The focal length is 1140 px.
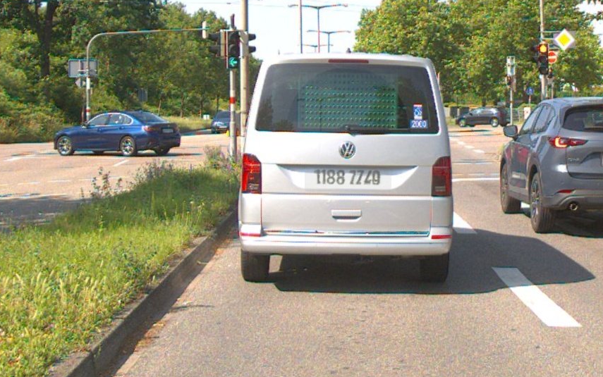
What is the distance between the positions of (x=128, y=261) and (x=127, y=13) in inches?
2680

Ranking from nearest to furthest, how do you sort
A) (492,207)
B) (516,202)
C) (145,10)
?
(516,202) → (492,207) → (145,10)

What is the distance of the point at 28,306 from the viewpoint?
7327 mm

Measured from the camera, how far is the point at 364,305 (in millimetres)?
8959

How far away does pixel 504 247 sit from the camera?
1246 cm

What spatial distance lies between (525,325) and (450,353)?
121 centimetres

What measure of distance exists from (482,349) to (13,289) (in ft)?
9.68

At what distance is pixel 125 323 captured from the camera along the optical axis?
7.51 metres

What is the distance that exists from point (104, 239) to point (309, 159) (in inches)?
81.8

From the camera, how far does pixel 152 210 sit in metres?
13.2

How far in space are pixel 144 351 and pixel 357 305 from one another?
216 centimetres

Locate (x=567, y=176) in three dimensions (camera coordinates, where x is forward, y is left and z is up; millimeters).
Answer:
(13505, -3186, 130)

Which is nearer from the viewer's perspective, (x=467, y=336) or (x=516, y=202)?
(x=467, y=336)

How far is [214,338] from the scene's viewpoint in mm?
7717

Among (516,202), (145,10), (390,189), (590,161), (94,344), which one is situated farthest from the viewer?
(145,10)

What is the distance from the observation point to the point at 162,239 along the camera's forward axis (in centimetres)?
1037

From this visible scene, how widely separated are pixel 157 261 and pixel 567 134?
6111 mm

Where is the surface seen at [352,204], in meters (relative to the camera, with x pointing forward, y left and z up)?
(9.20, -0.42, -0.12)

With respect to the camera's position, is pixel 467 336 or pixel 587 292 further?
pixel 587 292

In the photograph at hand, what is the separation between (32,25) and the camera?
251 ft

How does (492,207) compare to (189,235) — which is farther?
(492,207)

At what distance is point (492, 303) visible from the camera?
8.96 metres

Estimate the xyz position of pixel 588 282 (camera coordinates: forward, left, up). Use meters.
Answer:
(10.19, -2.58, -0.80)
